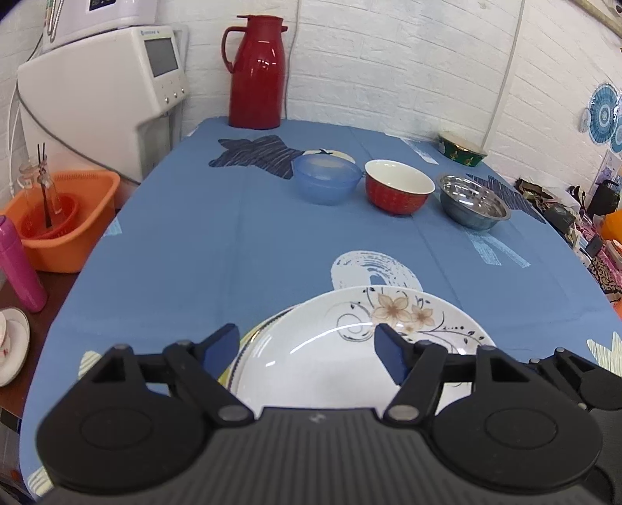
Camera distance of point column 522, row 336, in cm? About 27.5 cm.
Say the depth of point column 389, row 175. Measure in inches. Somewhere near 17.5 in.
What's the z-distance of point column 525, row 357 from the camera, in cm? I'd say 25.2 cm.
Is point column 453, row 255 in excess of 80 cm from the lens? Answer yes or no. no
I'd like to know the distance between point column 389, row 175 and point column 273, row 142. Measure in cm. ~27.8 cm
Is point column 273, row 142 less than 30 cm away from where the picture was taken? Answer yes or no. no
